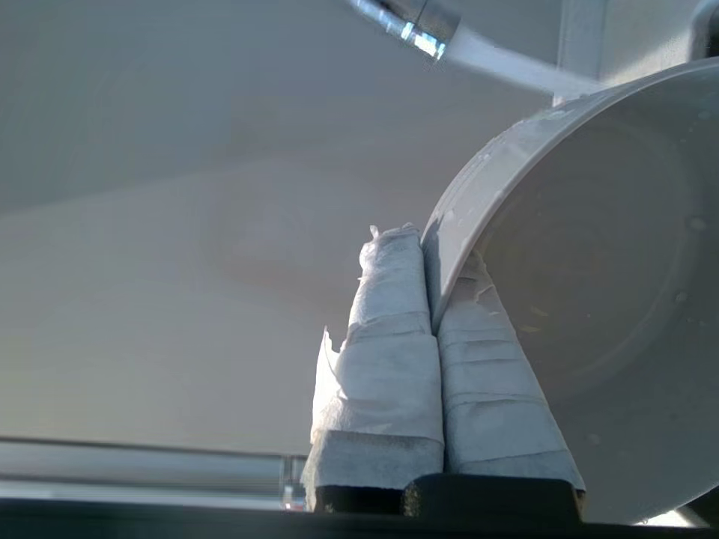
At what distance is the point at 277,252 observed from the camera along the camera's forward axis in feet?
1.896

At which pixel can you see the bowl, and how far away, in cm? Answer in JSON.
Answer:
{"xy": [645, 284], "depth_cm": 17.0}

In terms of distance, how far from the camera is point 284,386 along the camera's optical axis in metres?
0.598

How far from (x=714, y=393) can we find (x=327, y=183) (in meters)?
0.462

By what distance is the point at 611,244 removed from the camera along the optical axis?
0.162m

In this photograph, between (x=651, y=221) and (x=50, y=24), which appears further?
(x=50, y=24)

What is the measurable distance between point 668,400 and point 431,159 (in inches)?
17.39

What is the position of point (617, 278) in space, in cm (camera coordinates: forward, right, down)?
(16.8, 9.3, 0.3)

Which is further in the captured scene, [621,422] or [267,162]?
[267,162]

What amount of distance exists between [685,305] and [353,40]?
489mm

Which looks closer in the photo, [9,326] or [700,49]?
[700,49]

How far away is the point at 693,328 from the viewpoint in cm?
17.0

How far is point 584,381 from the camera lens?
180 mm

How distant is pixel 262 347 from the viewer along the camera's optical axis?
1.938ft

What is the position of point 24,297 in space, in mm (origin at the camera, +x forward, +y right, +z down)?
(571, -393, 33)

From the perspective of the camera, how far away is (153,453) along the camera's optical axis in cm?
56.9

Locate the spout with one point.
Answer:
(407,19)

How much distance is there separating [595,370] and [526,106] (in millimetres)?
467

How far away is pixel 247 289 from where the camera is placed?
22.90 inches
